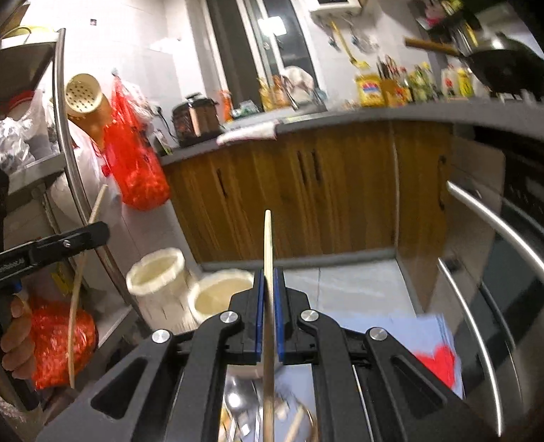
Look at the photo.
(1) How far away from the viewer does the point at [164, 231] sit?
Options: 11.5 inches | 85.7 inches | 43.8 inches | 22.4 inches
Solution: 43.8 inches
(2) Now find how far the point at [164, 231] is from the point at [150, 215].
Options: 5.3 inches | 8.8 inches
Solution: 5.3 inches
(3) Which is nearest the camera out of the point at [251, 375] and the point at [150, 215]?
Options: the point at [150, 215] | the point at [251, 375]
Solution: the point at [251, 375]
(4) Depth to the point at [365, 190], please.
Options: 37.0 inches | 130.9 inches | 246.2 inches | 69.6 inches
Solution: 37.0 inches
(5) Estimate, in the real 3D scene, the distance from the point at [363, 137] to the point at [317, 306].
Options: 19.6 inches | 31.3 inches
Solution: 31.3 inches
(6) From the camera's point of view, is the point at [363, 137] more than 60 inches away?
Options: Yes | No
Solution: No
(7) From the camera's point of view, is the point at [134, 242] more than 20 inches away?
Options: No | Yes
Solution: Yes
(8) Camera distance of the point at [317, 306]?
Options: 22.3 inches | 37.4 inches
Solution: 37.4 inches
